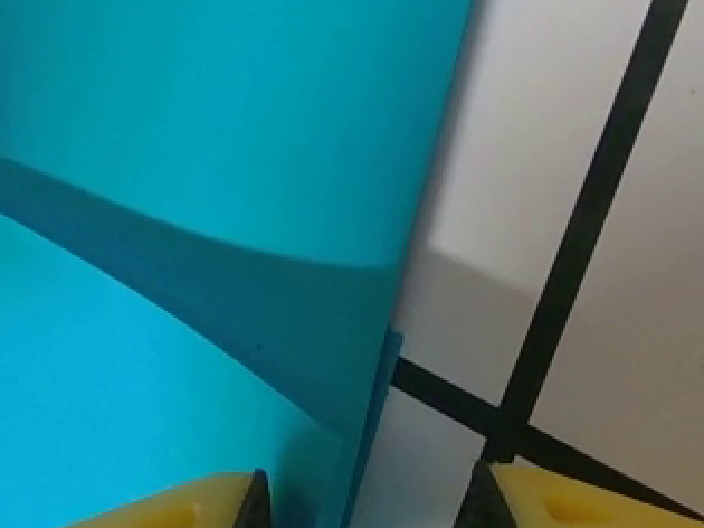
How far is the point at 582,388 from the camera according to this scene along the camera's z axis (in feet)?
0.337

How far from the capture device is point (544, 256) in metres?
0.105

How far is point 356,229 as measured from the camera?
0.370 ft

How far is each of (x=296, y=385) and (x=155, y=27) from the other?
0.053m

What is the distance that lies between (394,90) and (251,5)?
0.024m

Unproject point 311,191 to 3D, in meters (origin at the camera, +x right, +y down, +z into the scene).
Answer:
(-0.005, -0.010, 0.115)

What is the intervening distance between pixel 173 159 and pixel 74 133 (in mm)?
16

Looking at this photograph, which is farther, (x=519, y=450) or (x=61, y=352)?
(x=61, y=352)

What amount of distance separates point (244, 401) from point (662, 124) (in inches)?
2.46

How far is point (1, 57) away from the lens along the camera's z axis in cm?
13.0

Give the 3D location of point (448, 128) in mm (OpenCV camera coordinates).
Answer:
(12, -17, 111)

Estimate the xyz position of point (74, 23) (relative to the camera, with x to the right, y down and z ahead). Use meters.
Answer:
(-0.040, -0.035, 0.125)

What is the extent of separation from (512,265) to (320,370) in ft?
0.092

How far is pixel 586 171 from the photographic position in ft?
0.335

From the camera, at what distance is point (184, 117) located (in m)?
0.121

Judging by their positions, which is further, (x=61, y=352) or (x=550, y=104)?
(x=61, y=352)

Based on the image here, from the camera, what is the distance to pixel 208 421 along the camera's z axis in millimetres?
119

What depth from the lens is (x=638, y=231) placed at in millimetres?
99

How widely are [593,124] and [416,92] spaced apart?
0.022 meters

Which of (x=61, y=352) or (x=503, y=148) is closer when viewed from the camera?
(x=503, y=148)

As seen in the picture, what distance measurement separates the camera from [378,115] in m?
0.111
